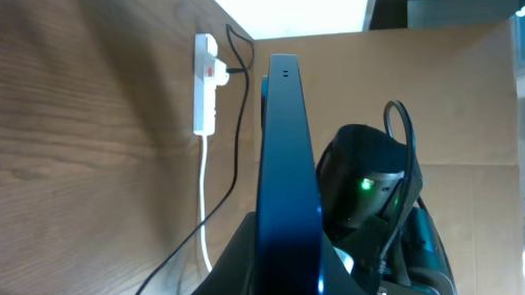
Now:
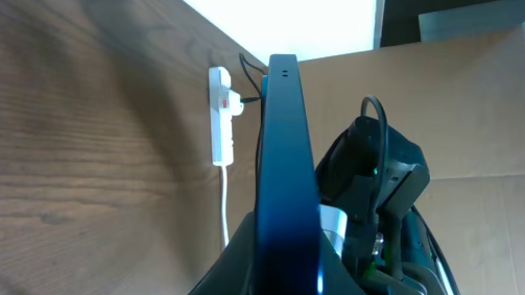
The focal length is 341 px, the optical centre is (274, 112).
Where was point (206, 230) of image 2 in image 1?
[182, 199]
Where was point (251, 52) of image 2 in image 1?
[238, 22]
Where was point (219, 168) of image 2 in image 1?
[200, 137]
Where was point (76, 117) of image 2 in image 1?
[54, 70]
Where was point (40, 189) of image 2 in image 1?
[11, 142]
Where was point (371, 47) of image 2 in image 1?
[360, 29]
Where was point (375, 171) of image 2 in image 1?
moved
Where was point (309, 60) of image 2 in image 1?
[298, 37]
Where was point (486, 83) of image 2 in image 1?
[469, 75]
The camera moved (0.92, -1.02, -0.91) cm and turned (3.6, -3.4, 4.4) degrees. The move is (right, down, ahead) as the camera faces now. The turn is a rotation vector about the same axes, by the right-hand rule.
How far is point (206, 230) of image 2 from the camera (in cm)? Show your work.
Same point in image 1: (182, 199)
Lens distortion: small
Corrected for the turn = (182, 199) rotated by (-3.6, 3.4, -4.4) degrees = (210, 227)
Disparity in x = 210 - 206 = 4 px, too small to triangulate
Estimated depth ≈ 63.5 cm
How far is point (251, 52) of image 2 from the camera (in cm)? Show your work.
Same point in image 1: (238, 22)
Lens distortion: small
Corrected for the turn = (238, 22) rotated by (-3.6, 3.4, -4.4) degrees = (253, 47)
Disparity in y = 47 - 52 = -5 px, too small to triangulate
Estimated depth ≈ 98.9 cm
